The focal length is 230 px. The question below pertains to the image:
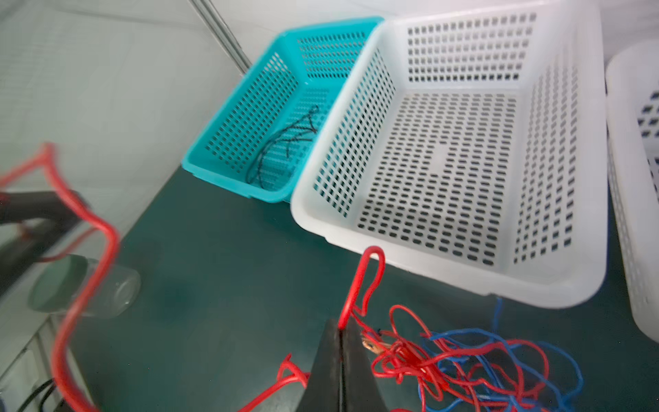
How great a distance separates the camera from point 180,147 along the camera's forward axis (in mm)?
633

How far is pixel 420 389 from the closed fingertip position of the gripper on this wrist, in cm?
20.1

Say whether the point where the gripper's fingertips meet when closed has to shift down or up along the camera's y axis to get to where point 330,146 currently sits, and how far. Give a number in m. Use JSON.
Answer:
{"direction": "up", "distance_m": 0.112}

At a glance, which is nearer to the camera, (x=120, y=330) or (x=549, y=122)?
(x=549, y=122)

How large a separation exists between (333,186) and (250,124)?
27.6 cm

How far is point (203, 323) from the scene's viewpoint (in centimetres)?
36.1

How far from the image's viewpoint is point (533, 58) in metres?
0.316

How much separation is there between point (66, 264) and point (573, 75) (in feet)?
2.362

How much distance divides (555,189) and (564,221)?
1.51 inches

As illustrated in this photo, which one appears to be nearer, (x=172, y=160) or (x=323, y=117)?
(x=323, y=117)

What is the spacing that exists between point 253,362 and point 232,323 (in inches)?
2.54

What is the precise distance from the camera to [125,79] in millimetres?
510

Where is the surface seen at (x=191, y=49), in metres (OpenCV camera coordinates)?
(-0.391, -0.362, 0.600)

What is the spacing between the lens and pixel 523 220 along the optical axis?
9.74 inches

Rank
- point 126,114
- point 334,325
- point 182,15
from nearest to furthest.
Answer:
point 334,325
point 126,114
point 182,15

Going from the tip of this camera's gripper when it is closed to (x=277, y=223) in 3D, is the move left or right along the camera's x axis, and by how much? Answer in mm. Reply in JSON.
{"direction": "left", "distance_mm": 109}

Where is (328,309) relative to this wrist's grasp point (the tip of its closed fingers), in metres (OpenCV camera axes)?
(-0.015, 0.085, 0.208)

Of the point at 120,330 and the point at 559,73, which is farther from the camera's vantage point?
the point at 120,330

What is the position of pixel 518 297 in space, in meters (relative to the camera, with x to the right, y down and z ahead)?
(0.123, 0.064, 0.160)

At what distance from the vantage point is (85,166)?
0.491 metres

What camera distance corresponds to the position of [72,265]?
366 millimetres

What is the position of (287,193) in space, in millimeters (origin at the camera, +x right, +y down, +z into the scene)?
(-64, -6, 280)

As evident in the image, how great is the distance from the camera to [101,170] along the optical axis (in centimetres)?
51.2

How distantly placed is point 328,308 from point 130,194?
0.583m

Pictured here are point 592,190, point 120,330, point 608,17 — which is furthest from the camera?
point 120,330

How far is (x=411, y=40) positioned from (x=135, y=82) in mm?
602

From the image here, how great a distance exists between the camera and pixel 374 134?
371 millimetres
